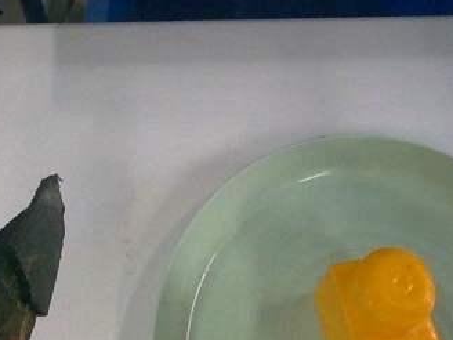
For this frame, decide whether the end effector is aligned with the pale green plate at 239,337 to within 2 in.
[1] No
[2] Yes
Answer: 1
how far is the pale green plate at 239,337 in front of gripper along the direction its pointing
[1] 1.8 in
[2] 3.8 in
[3] 2.6 in
Answer: 3
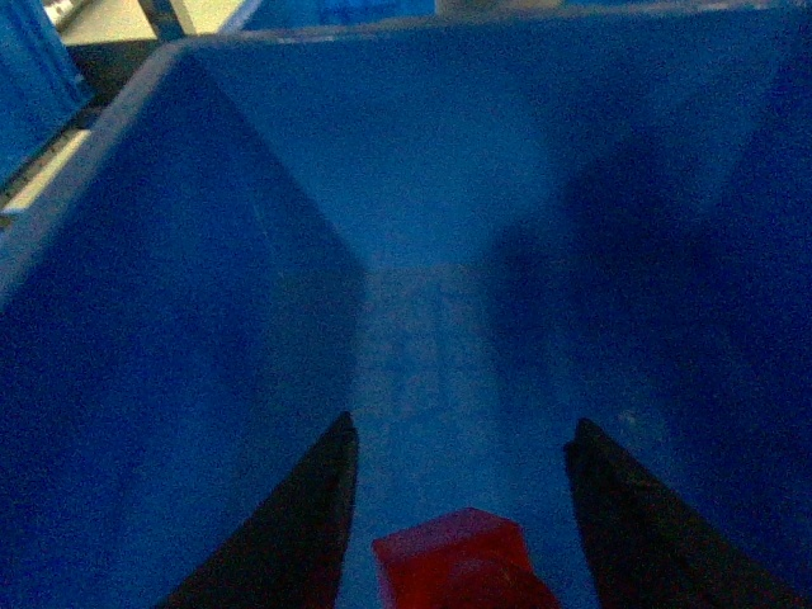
For this frame, decide whether the end effector is aligned with the large blue bin at 480,235 to within 2 in.
[1] No
[2] Yes
Answer: 1
how far is the large blue bin at 480,235 in front of gripper along the direction its pointing
[1] 7.0 in
[2] 4.5 in
[3] 10.8 in
Answer: 3
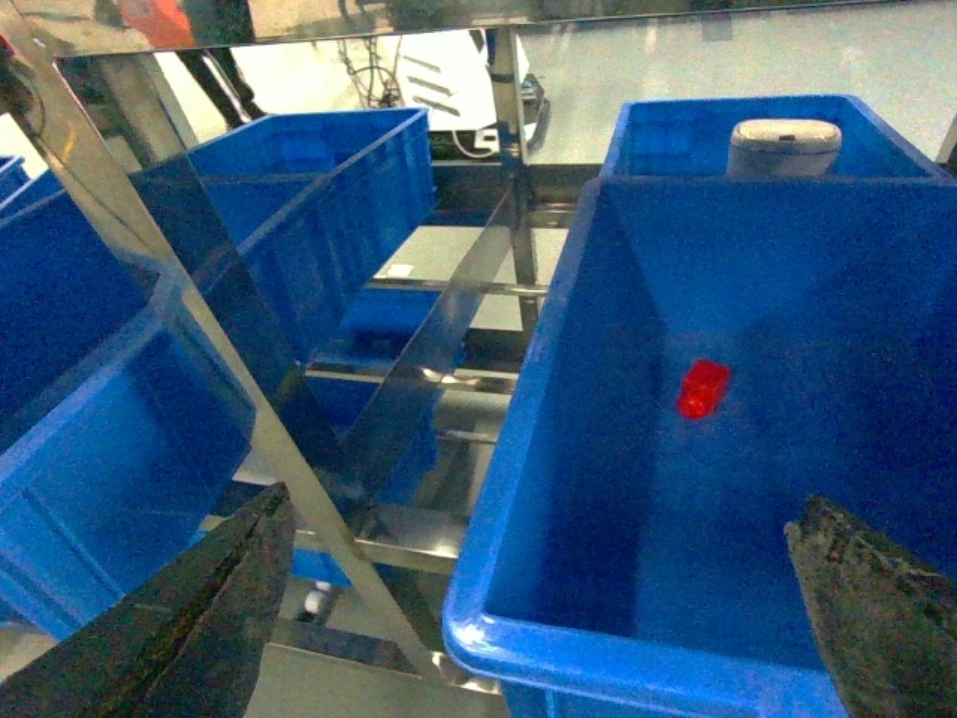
how far is the large blue bin at 625,584 in front of gripper along the direction its pointing
[1] 8.8 in
[2] 4.4 in
Answer: 1
